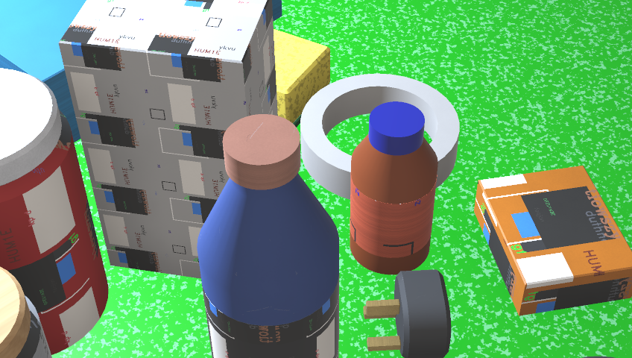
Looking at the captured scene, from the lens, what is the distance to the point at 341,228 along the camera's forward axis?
0.609m

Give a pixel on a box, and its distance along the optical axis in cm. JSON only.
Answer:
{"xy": [164, 114], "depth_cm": 49.6}

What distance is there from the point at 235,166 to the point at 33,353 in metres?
0.142

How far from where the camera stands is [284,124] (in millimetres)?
387

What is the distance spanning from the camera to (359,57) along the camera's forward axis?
2.421ft

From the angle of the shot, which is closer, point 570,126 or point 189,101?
point 189,101

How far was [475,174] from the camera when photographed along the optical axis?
2.110ft

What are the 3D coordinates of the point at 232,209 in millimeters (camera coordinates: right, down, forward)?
(-33, 12, 392)

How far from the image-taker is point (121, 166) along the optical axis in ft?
1.732

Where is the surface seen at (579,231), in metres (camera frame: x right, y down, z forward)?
(0.152, 0.030, 0.566)

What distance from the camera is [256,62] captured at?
0.490 m

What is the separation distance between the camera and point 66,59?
483mm

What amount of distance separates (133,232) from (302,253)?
0.635 feet

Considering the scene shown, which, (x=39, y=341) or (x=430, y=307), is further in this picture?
(x=430, y=307)

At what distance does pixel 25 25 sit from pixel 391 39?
0.269 metres

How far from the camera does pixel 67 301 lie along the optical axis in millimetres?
519

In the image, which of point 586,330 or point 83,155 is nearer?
point 586,330

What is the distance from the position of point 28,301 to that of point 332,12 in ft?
1.316
